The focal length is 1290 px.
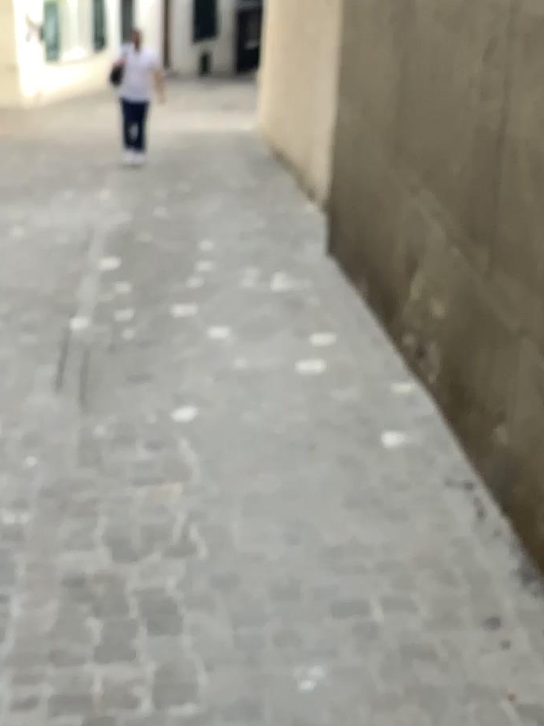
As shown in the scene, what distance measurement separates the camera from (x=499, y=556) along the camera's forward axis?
3467 millimetres

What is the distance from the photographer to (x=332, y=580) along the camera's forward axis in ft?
10.9

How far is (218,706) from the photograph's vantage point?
2.76 metres

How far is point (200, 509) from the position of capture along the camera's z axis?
3834 millimetres

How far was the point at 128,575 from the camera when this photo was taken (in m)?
3.39

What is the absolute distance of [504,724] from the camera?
105 inches

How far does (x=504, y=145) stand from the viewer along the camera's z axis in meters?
3.74

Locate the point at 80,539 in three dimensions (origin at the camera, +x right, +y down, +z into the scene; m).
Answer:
(-0.53, 0.49, 3.62)

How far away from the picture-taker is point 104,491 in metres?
3.99

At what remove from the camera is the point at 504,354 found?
12.2 feet
